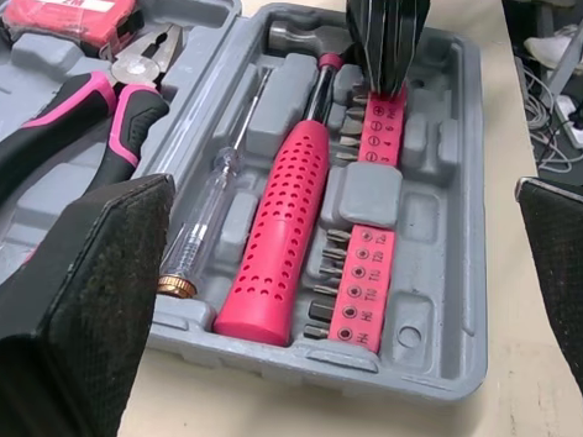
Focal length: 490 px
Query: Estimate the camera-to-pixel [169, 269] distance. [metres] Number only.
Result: 0.163
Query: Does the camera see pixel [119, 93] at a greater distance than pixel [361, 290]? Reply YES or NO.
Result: YES
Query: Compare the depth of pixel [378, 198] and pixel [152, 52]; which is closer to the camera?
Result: pixel [378, 198]
